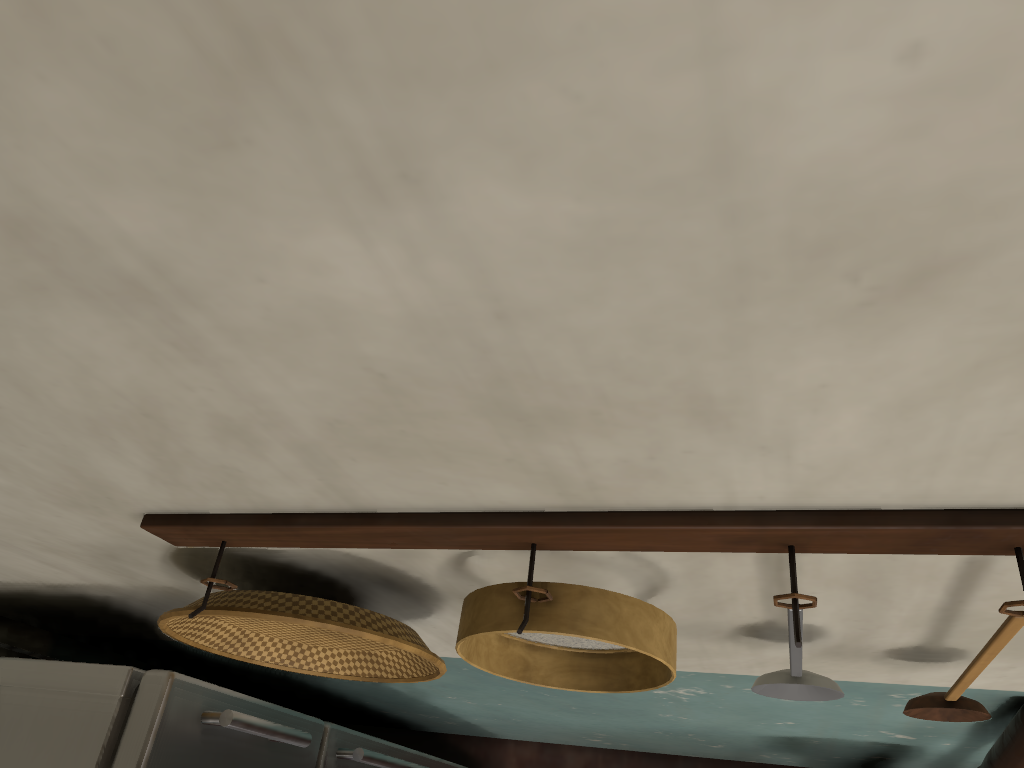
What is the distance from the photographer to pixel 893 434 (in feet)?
1.586

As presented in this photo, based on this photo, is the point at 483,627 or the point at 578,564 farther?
the point at 578,564

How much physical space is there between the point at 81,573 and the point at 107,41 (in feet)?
3.228

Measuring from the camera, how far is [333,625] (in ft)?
2.582

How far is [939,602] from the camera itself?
75.1cm

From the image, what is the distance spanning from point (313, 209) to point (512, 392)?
183 mm

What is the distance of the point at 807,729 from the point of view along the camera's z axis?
4.886ft

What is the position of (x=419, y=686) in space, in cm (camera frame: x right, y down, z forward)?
(-19.3, 63.2, 159.9)

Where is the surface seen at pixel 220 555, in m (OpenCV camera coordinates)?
(-0.302, 0.178, 0.793)

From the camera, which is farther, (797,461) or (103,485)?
(103,485)

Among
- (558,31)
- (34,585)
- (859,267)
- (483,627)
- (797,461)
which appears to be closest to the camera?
(558,31)

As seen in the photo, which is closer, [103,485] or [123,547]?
[103,485]

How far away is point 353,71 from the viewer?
295 mm

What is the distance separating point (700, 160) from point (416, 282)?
16.3 centimetres

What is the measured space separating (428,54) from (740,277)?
0.595 feet

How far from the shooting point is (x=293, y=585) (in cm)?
99.3

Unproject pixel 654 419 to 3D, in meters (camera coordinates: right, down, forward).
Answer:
(0.094, 0.023, 0.503)

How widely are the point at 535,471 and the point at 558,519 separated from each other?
7.9 centimetres

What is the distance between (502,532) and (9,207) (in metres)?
0.440

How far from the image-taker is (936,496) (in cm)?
55.2

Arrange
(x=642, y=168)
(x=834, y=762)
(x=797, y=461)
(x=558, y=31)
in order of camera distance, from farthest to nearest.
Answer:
(x=834, y=762) > (x=797, y=461) > (x=642, y=168) > (x=558, y=31)

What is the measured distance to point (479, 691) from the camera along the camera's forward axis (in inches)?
61.51

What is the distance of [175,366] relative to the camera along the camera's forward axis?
20.39 inches
